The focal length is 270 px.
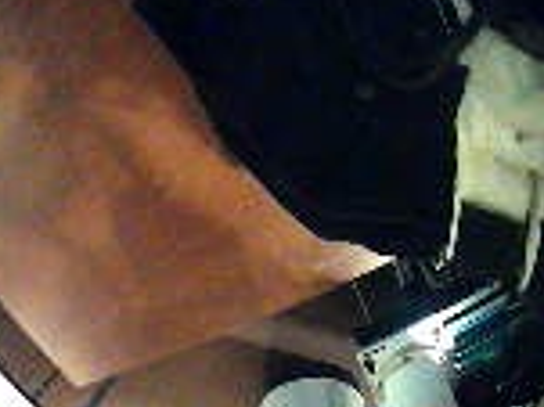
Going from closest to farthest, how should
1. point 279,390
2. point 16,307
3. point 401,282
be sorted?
1. point 16,307
2. point 401,282
3. point 279,390

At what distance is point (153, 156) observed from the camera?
0.253m

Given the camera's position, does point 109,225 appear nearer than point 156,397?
Yes

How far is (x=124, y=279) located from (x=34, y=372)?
229.2 centimetres

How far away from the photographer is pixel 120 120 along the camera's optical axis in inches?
9.67

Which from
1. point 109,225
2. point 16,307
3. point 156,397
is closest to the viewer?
point 109,225

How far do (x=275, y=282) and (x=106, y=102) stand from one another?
24.7cm

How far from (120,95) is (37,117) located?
10.8cm

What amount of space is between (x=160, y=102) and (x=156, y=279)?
7.28 inches

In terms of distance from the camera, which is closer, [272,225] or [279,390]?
[272,225]

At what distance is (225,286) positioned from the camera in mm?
279

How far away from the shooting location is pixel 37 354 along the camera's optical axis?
1240mm

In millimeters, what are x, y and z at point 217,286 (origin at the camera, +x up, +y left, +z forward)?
(-86, 55, 279)

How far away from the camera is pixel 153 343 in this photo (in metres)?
0.295

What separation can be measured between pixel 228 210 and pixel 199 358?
3.904ft

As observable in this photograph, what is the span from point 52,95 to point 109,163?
0.346ft

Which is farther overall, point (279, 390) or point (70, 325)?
point (279, 390)

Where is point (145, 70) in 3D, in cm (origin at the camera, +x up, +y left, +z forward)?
(13.2, 10.1, 23.8)

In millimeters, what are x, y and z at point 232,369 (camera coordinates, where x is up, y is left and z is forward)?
(-794, 147, 1162)

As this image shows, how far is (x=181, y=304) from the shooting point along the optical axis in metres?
0.283

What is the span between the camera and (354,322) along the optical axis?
42.85 inches

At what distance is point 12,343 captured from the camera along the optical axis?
121.4 centimetres

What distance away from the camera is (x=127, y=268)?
27.5 centimetres
